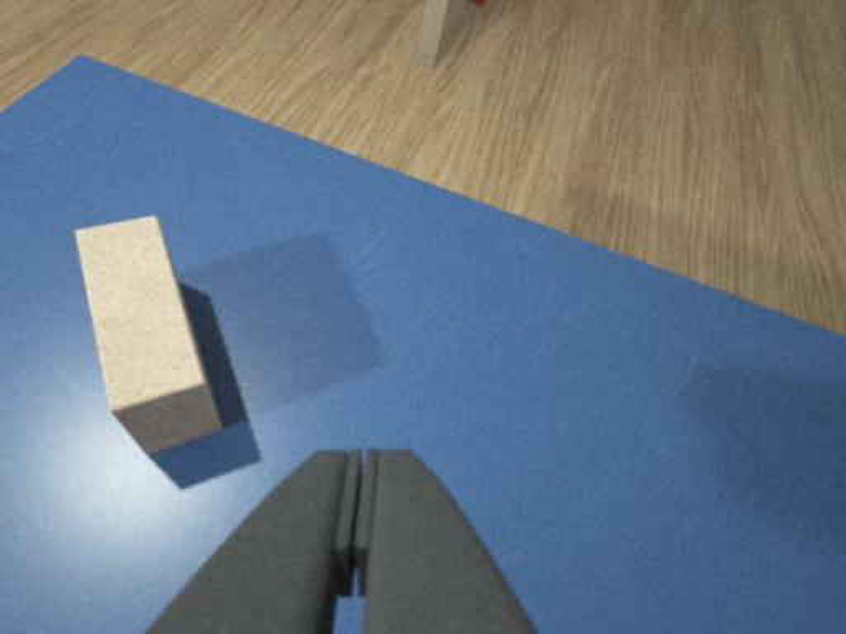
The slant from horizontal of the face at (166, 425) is 90 deg.
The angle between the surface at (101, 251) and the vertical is 90 deg.
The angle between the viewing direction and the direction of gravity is 34 deg.
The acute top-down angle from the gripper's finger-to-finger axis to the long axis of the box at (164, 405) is 66 deg.
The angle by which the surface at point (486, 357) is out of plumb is 90 deg.
